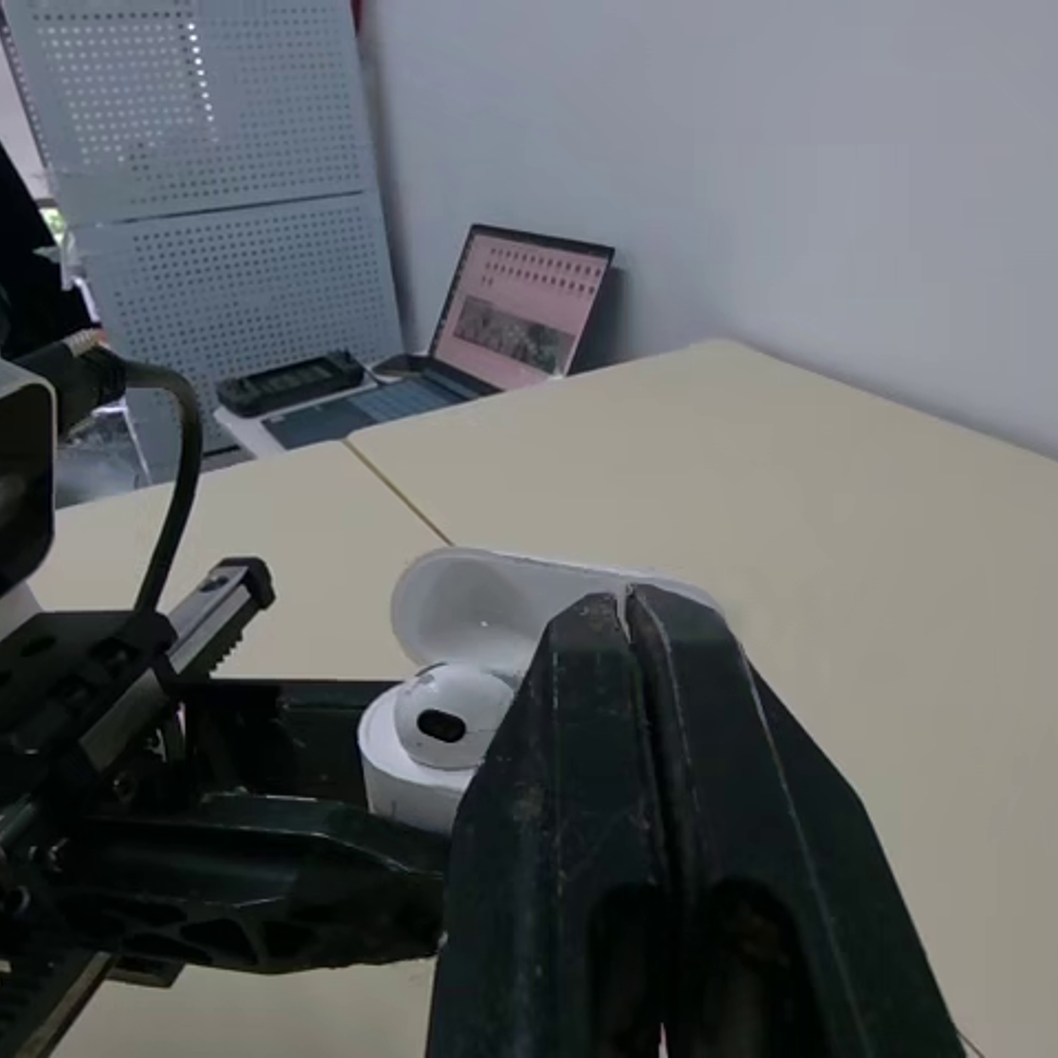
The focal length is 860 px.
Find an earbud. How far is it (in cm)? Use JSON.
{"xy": [452, 706], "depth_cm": 12.2}
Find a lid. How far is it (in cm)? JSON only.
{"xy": [477, 607], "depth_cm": 12.2}
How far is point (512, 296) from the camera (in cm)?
102.0
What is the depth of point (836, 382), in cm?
75.3
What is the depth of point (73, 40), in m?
0.99
